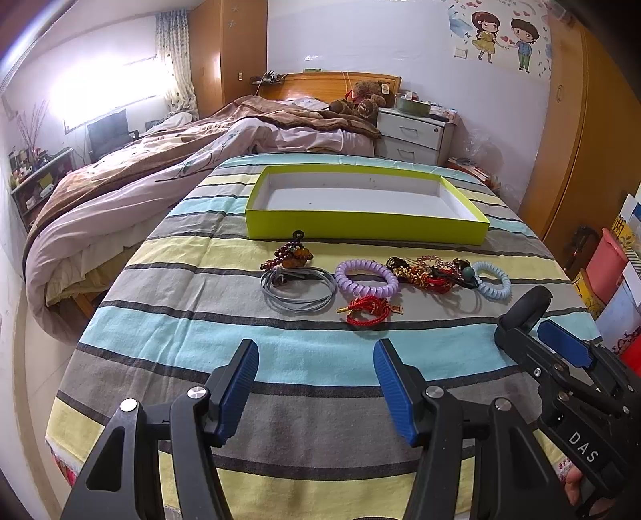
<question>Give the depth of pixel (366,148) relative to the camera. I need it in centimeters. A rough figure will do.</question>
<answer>122 centimeters</answer>
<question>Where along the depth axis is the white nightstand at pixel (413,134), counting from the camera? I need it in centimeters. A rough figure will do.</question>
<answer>111 centimeters</answer>
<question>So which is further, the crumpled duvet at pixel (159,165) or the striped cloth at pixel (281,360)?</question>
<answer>the crumpled duvet</answer>
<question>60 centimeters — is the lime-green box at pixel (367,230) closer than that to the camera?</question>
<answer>yes</answer>
